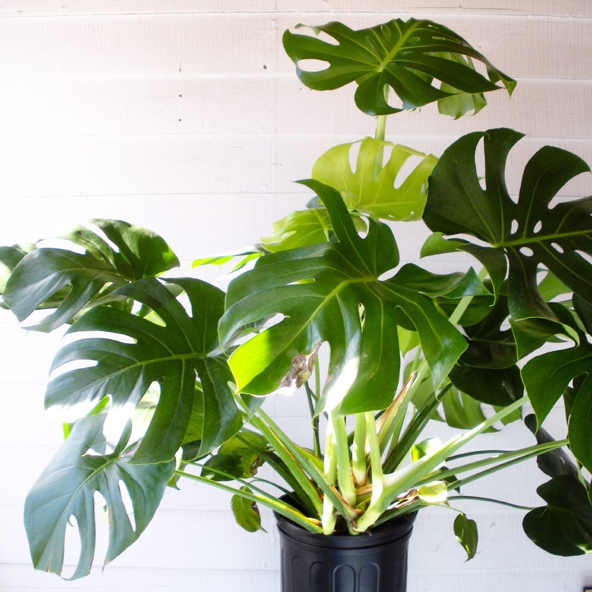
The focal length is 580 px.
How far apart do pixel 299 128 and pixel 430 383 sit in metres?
0.69

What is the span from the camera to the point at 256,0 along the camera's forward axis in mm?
1351

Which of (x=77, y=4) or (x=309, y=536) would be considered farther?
(x=77, y=4)

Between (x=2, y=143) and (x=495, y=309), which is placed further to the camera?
(x=2, y=143)

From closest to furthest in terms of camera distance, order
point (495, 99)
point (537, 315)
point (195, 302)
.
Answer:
point (537, 315) → point (195, 302) → point (495, 99)

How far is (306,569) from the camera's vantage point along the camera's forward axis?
890mm

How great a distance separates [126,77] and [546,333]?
3.69 ft

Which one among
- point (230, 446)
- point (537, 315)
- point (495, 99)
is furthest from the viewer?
point (495, 99)

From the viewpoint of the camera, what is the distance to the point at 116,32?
1.37m

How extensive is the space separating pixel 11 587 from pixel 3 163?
106 cm

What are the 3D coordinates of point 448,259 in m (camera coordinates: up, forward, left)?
(0.09, 1.36, -0.36)

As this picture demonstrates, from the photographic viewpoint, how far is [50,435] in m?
1.39

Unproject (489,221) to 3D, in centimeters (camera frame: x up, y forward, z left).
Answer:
(10, 77, -26)

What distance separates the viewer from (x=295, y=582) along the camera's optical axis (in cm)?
92

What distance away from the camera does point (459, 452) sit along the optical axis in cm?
141

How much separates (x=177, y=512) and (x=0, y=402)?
51cm

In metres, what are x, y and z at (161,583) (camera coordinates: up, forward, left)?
(-0.71, 1.42, 0.33)

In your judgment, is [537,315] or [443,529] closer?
[537,315]

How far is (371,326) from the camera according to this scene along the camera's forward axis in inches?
26.5

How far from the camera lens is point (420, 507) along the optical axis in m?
0.92

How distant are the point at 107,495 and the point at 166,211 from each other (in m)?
0.75

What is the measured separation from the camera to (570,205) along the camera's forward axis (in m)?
0.80

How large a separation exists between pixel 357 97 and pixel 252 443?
2.00ft
